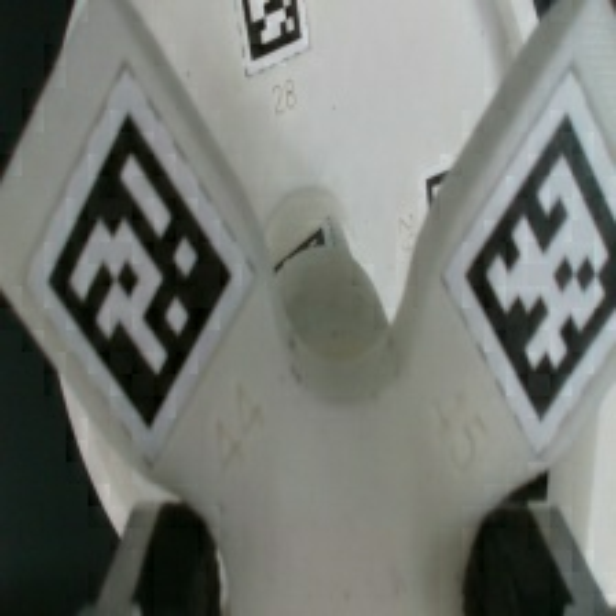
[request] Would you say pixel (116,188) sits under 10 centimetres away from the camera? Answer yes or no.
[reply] yes
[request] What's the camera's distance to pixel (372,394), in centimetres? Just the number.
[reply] 7.0
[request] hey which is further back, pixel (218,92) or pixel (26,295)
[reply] pixel (218,92)
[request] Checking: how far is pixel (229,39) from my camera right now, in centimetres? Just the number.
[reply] 17.0
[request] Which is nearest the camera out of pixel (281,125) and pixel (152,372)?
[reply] pixel (152,372)
